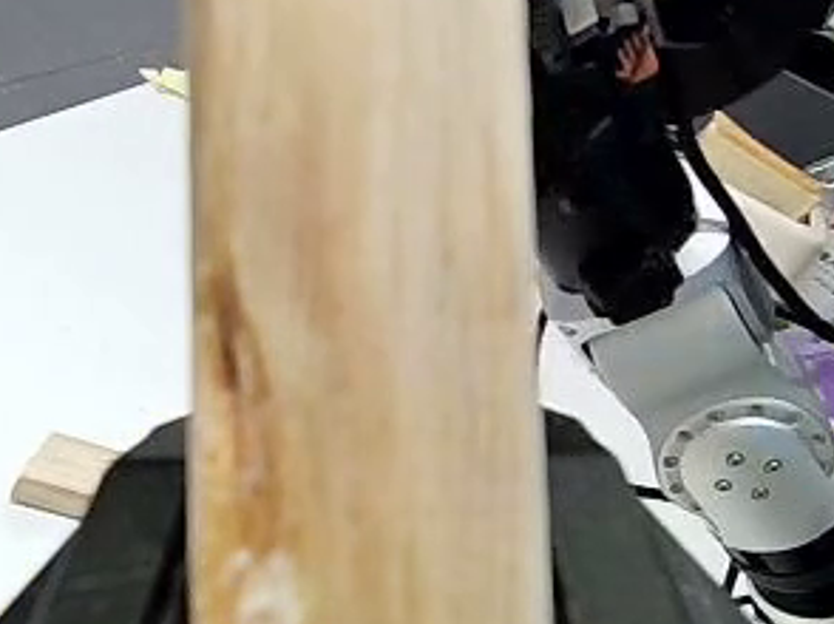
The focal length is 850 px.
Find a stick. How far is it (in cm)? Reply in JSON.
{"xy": [367, 514], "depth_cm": 6.0}
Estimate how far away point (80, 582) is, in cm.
6.7
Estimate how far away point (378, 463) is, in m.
0.060
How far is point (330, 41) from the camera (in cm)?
6.2
